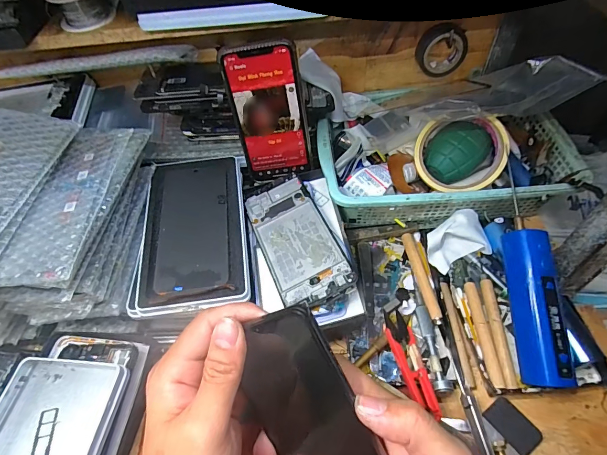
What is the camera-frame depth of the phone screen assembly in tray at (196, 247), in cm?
35.9
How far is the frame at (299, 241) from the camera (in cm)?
35.7
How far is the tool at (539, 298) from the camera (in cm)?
31.9
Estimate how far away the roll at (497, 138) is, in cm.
39.5
